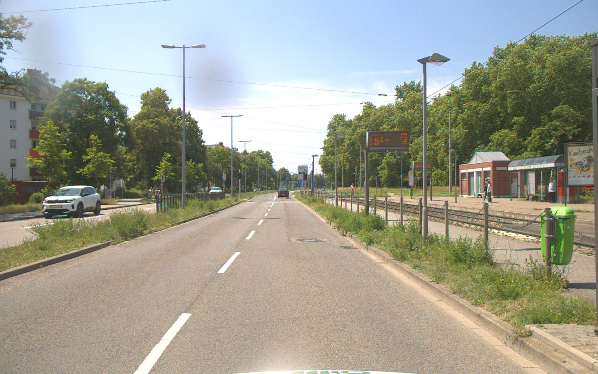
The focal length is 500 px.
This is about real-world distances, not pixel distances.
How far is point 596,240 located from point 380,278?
8201mm

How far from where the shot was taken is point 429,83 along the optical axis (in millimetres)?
11009

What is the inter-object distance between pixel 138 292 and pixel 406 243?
5808mm

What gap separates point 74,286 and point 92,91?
5573cm

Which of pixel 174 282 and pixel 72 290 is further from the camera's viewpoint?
pixel 174 282

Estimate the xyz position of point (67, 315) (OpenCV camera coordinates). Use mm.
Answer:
(-2804, 1493, 5971)

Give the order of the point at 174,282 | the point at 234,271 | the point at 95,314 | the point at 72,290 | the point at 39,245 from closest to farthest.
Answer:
1. the point at 95,314
2. the point at 72,290
3. the point at 174,282
4. the point at 234,271
5. the point at 39,245

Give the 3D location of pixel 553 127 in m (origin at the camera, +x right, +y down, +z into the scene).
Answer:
(37.33, -8.03, 75.08)

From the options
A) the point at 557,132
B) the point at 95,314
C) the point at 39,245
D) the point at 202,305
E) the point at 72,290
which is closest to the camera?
the point at 95,314

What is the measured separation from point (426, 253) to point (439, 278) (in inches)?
92.9

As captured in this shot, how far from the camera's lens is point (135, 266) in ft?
32.4

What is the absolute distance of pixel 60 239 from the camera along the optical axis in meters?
13.0

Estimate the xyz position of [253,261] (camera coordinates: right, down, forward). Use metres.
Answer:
(-1.09, 1.58, 10.74)

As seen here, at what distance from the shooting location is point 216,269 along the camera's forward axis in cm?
952

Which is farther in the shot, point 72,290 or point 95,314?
point 72,290

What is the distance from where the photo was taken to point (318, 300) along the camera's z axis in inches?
274

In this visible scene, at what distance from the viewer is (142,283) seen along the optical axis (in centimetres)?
810

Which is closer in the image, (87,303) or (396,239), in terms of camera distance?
(87,303)

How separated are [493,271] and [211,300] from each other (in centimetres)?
426

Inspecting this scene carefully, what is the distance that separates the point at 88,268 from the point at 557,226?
8.09 m

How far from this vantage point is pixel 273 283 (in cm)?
828

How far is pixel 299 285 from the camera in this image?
26.2ft

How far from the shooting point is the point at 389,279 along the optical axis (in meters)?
8.69
